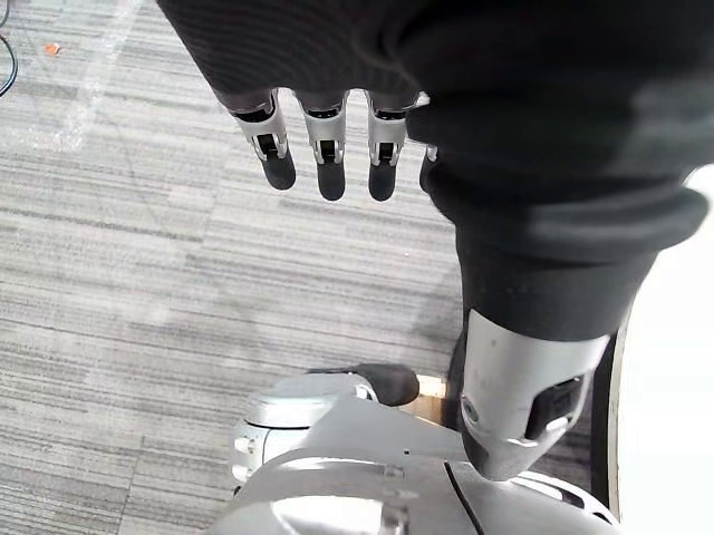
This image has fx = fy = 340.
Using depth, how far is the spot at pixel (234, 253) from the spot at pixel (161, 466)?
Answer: ~35.0 centimetres
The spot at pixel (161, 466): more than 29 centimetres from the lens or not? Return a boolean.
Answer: true
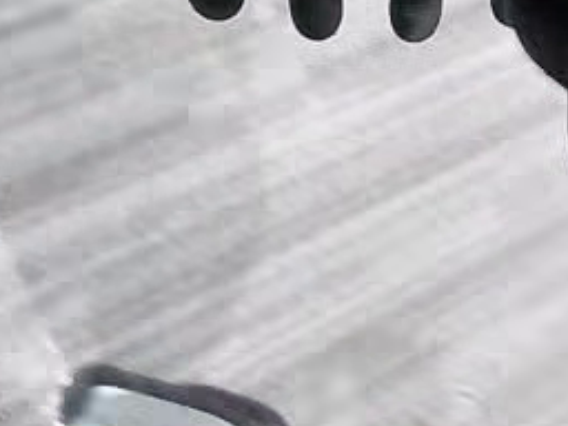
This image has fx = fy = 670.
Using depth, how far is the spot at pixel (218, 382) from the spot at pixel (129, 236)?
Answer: ~13.7 centimetres
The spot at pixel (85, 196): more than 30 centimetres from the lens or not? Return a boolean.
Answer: true
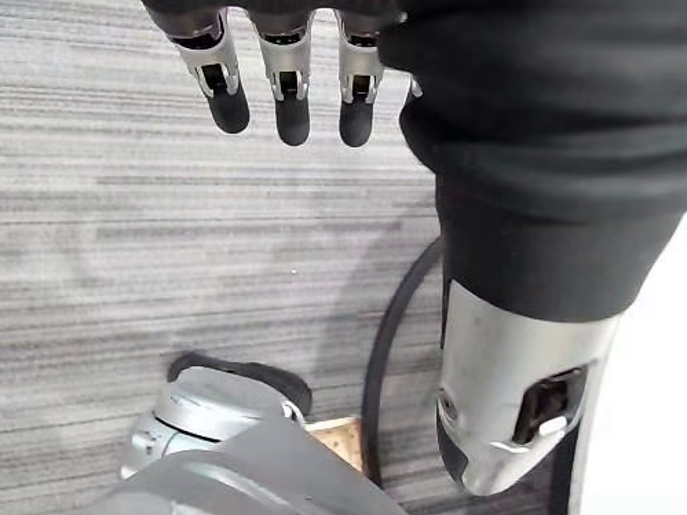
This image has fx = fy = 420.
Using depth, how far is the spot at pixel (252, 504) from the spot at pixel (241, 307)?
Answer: ~41.0 centimetres
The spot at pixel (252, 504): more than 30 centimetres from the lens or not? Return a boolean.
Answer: false
